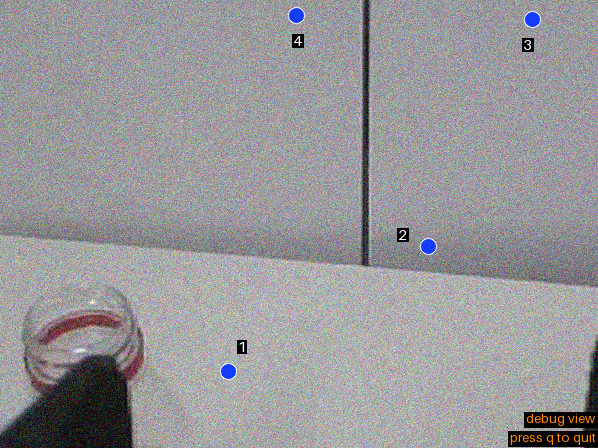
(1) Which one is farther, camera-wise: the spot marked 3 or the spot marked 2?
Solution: spot marked 2
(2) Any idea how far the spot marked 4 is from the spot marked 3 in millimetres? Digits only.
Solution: 132
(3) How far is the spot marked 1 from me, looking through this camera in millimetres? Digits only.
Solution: 586
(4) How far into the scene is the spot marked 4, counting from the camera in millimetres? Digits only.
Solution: 577
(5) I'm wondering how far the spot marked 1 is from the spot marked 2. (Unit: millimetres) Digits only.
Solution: 161
